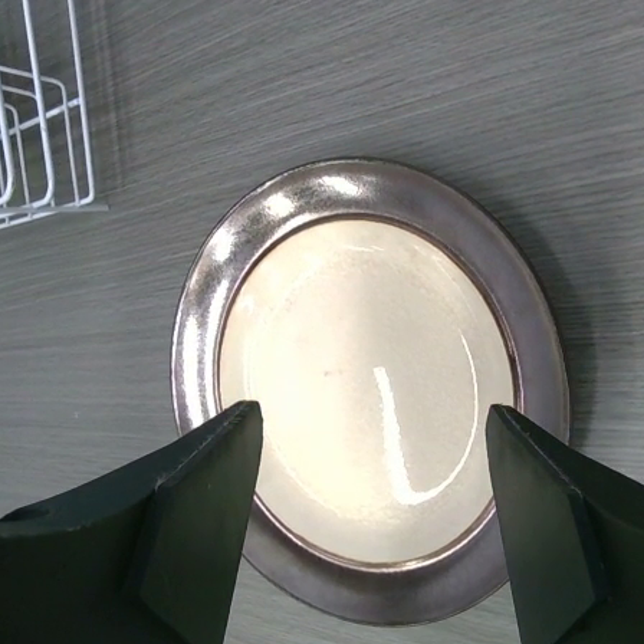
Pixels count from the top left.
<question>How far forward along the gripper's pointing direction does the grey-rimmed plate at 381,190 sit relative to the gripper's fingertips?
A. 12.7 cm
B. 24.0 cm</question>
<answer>A</answer>
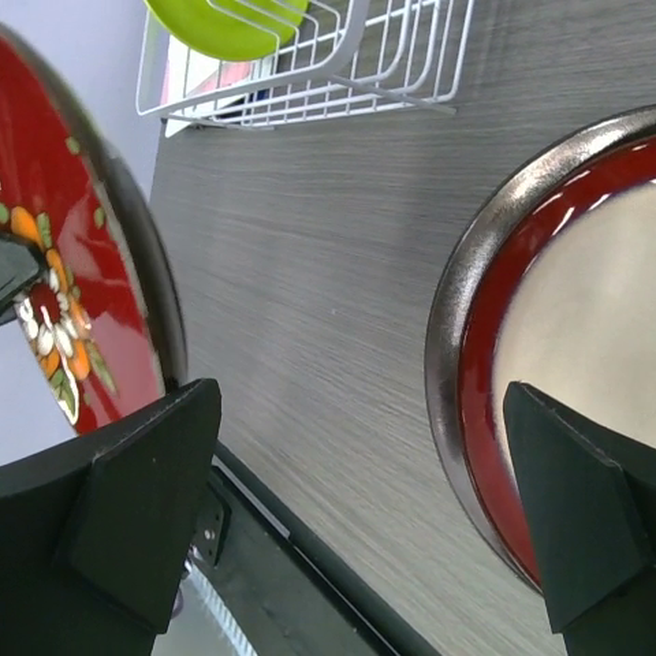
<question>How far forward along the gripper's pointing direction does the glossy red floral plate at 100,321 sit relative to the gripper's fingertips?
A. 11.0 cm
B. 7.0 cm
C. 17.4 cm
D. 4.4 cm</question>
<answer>D</answer>
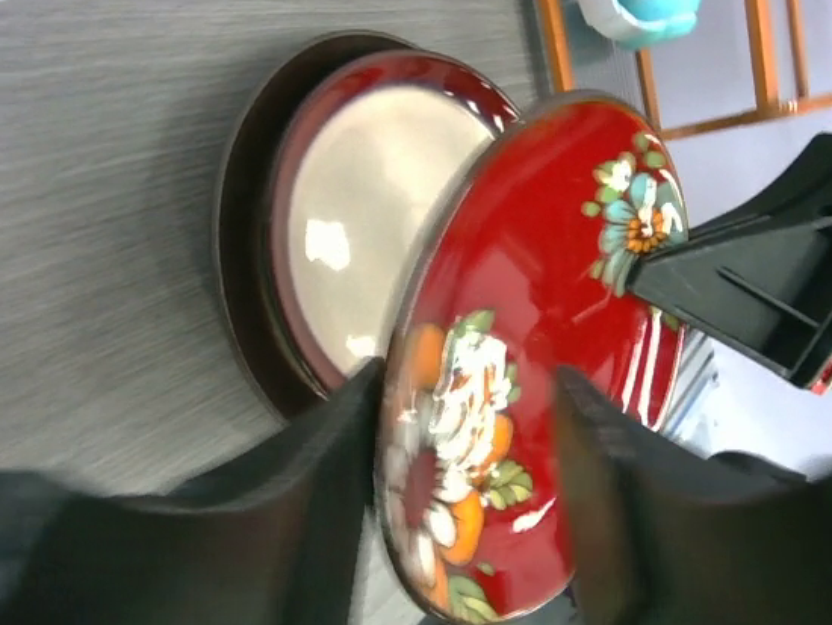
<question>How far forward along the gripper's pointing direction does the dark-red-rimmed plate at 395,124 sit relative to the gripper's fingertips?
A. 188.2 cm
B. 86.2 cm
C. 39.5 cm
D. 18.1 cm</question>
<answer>D</answer>
